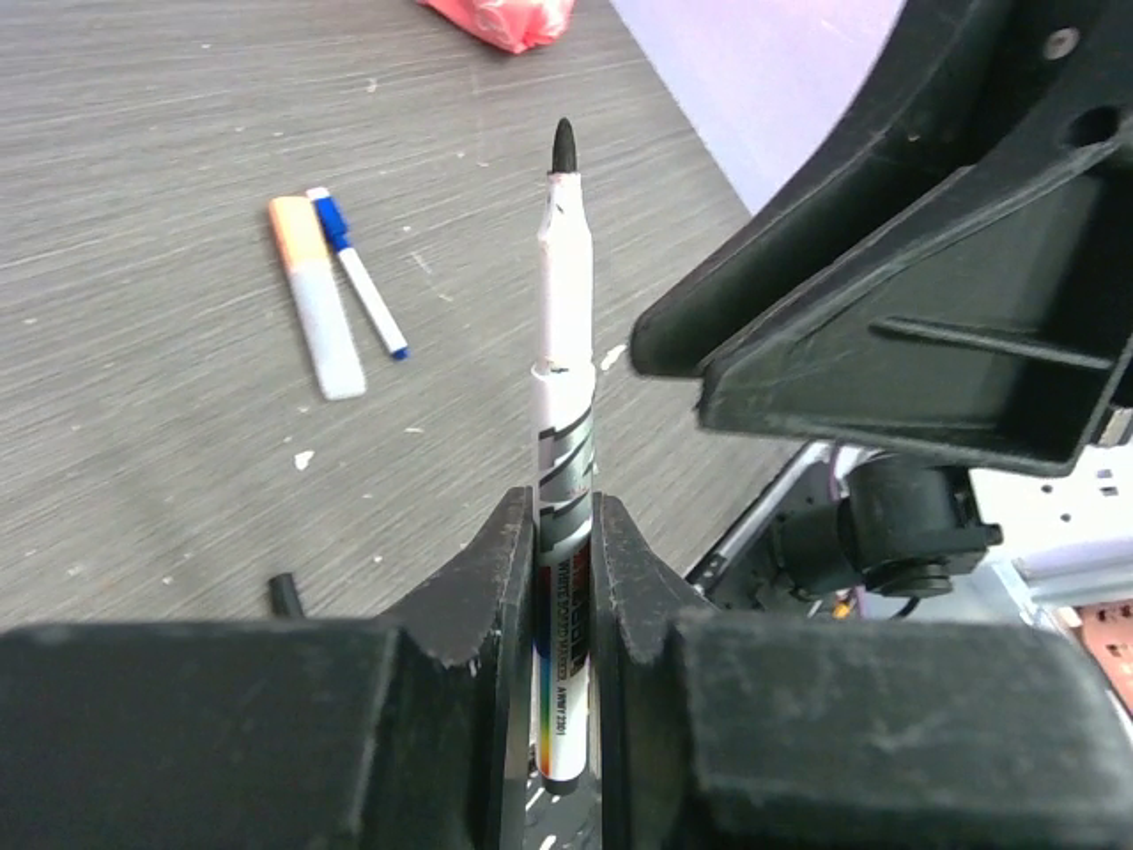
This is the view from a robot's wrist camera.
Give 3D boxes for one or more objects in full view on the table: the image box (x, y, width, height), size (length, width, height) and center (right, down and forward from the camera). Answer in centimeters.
1. white and orange tube: [269, 197, 97, 203], [11.5, 2.2, 1.8], [-13.7, -6.8, 37.6] cm

